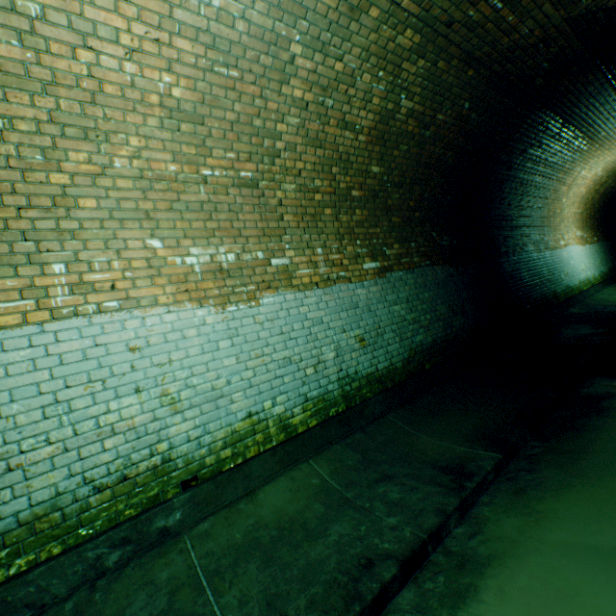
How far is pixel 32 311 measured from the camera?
2391 mm

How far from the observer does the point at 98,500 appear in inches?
92.3

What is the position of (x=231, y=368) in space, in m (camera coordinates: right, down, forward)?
(-0.79, 0.62, 3.17)

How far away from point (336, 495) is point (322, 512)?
219 millimetres

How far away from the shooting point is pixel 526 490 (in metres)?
2.48

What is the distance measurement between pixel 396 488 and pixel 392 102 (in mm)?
4796

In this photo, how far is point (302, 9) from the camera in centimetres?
300

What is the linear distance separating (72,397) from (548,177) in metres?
12.0

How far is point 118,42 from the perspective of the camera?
8.18 feet

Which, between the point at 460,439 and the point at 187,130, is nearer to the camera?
the point at 187,130

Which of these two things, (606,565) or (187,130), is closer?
(606,565)

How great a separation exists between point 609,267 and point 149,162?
1892 cm

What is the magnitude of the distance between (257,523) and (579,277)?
44.3ft

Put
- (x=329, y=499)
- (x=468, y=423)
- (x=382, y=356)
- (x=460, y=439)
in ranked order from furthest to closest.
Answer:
(x=382, y=356), (x=468, y=423), (x=460, y=439), (x=329, y=499)

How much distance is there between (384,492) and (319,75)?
4.42 meters

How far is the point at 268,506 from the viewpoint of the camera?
2.66 m

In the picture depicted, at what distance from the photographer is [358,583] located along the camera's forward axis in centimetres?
189

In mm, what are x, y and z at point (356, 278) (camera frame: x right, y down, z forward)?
(714, -431, 4523)

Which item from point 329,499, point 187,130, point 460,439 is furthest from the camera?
point 460,439

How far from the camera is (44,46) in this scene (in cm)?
228

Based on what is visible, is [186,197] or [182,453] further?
[186,197]

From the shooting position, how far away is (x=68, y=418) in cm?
237

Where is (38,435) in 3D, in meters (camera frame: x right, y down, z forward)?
(-1.97, 0.93, 2.25)
